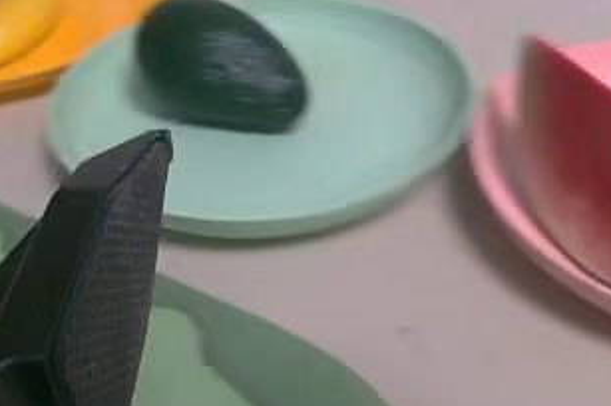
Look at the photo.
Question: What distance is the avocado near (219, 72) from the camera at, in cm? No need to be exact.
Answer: About 34 centimeters.

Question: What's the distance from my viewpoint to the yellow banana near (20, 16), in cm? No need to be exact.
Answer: Depth: 41 centimeters.

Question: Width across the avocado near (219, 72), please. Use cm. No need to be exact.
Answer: It's about 5 centimeters across.

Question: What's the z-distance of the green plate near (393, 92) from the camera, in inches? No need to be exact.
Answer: Its depth is about 15 inches.

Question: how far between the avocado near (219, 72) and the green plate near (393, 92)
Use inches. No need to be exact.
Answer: approx 3 inches

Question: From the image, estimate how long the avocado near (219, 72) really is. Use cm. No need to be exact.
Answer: Best guess, 8 centimeters.

